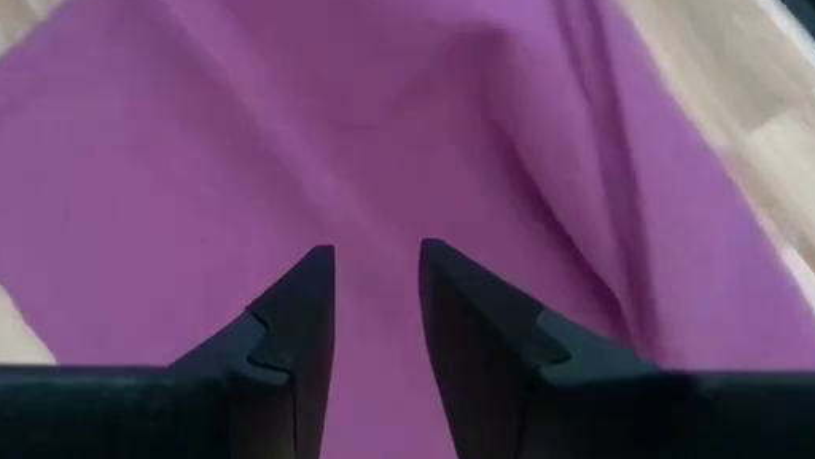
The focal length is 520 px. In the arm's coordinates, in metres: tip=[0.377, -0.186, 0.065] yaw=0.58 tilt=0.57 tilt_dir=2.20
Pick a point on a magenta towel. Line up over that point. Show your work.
Magenta towel: at (295, 129)
Where the gripper would land: (369, 281)
Offset right in the picture ≈ -0.025 m
Offset up in the picture ≈ 0.052 m
Picture right, in the arm's axes = (cos(yaw), sin(yaw)) = (cos(0.58), sin(0.58)) = (0.836, 0.548)
Picture up, in the arm's axes = (-sin(yaw), cos(yaw)) = (-0.548, 0.836)
Move = offset right × picture right + offset up × picture up = -0.025 × (0.836, 0.548) + 0.052 × (-0.548, 0.836) = (-0.049, 0.030) m
New position = tip + move = (0.377, -0.186) + (-0.049, 0.030) = (0.328, -0.156) m
Length of the move = √((-0.049)² + 0.030²) = 0.057 m
Lined up before the move (within 0.02 m)? 0.057 ≥ 0.02, so no
